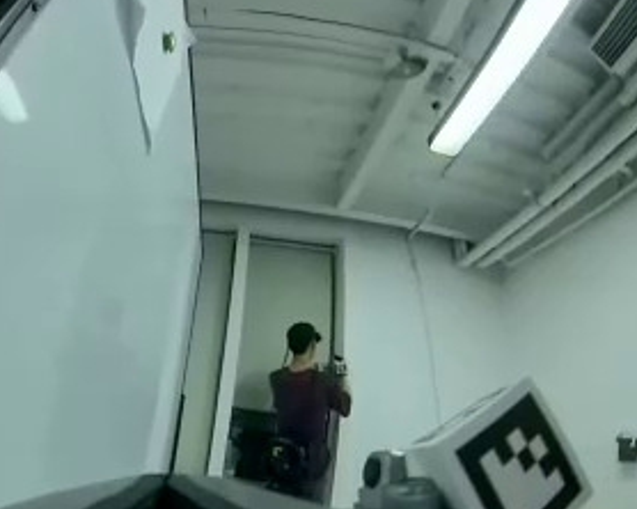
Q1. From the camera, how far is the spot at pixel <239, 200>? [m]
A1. 2.355 m.

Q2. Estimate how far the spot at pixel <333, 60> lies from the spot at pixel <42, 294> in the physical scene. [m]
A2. 1.781 m.

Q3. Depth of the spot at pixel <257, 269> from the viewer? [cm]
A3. 234.7 cm.

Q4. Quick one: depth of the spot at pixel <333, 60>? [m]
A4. 1.639 m.

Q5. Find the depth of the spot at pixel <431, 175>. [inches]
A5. 93.5 in.

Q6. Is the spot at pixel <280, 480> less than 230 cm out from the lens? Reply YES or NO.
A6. YES.

